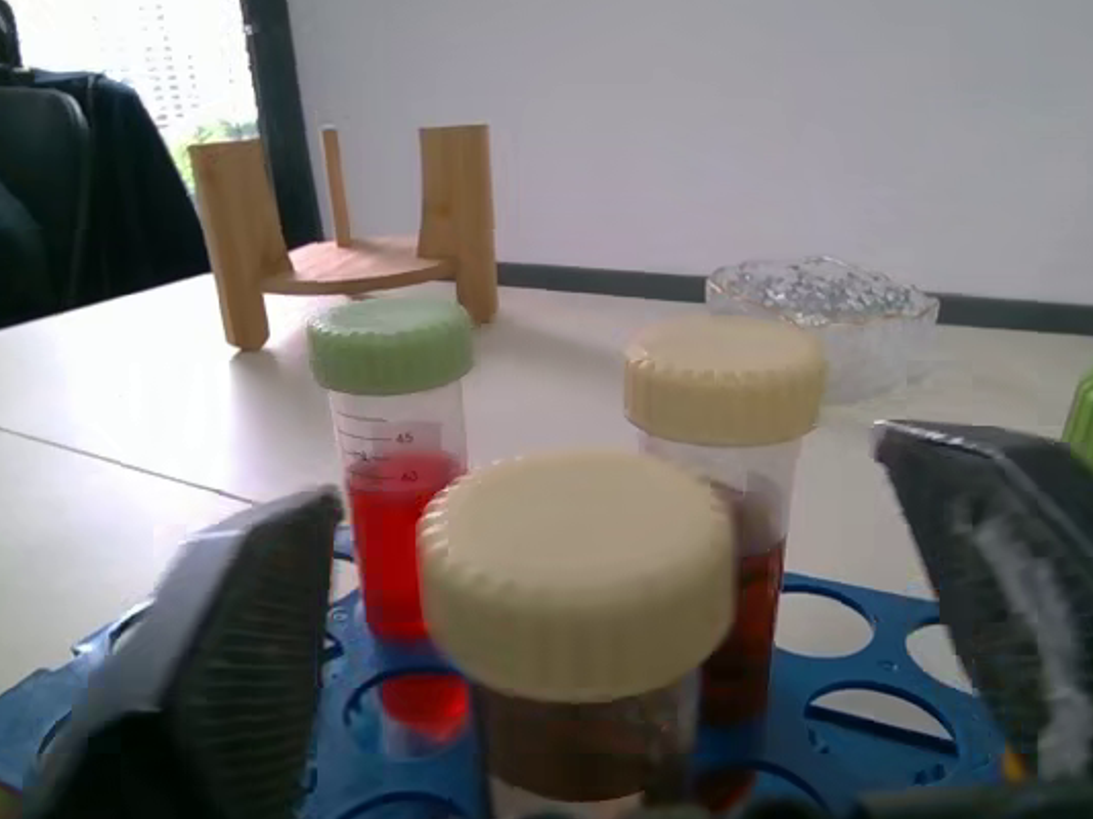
For the cream cap at (576, 570), the width is 3.2cm.
Looking through the camera, the cream cap at (576, 570) is about 7.7cm away.
